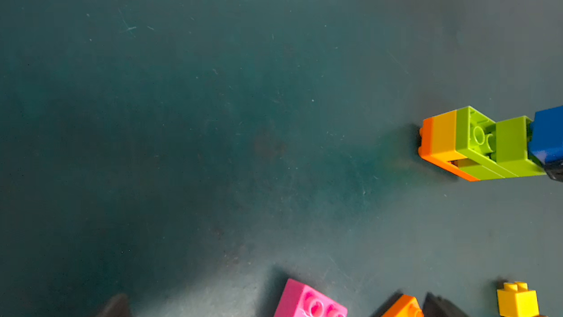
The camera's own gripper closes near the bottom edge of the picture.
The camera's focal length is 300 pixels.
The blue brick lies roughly 19.8 centimetres from the fingertips.
